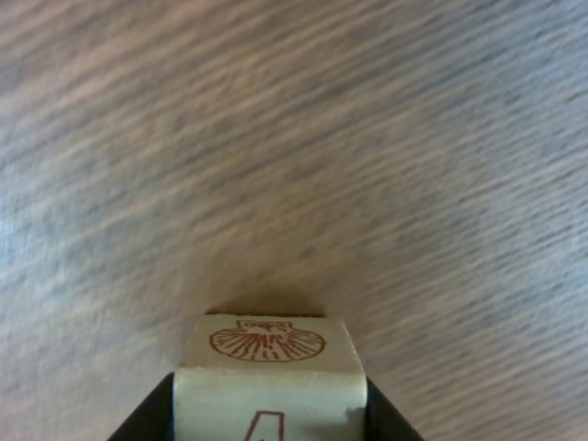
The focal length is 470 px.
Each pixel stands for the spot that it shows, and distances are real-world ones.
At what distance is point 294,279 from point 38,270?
0.053 m

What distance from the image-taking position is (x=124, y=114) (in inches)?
3.38

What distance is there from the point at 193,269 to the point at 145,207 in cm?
1.6

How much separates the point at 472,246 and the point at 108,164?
0.252 ft

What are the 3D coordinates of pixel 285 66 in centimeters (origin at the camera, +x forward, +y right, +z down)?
(8.7, -0.2, -2.9)

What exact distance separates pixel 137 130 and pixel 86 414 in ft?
0.214

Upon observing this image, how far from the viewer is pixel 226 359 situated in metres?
0.078

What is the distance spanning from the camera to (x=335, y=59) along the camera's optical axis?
88 millimetres

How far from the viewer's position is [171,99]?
86mm

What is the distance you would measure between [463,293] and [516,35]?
0.175ft

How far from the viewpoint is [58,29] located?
0.081 metres

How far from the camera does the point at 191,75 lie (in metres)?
0.085

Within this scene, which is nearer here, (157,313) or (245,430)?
(245,430)

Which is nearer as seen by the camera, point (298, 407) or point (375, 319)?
point (298, 407)

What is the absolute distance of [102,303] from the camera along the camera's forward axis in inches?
3.76

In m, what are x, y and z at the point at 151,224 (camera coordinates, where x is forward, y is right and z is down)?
(0.092, -0.029, 0.001)

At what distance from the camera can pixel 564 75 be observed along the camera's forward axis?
0.309 ft

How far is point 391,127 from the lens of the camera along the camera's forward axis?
9.3cm

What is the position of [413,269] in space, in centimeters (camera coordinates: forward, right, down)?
(10.2, 2.5, 1.1)

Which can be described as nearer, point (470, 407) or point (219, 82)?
point (219, 82)

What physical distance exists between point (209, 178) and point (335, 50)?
3.4 cm
